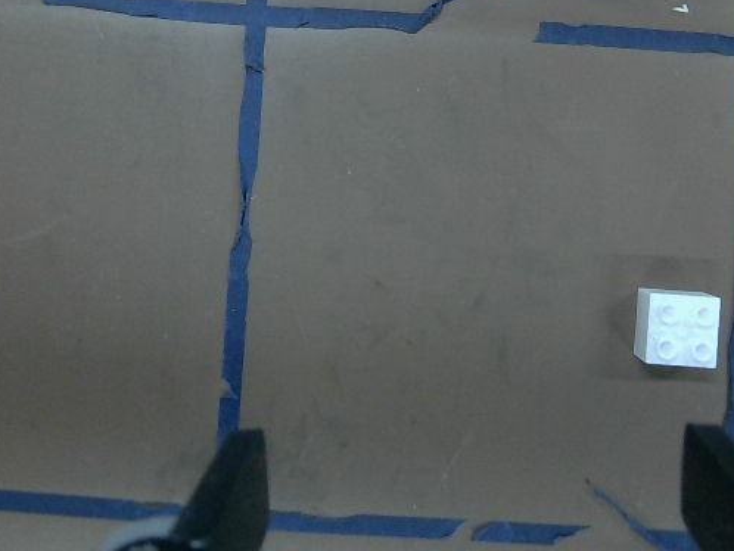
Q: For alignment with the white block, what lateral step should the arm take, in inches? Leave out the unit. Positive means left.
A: -4.0
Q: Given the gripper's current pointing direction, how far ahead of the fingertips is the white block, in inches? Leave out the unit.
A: 5.6
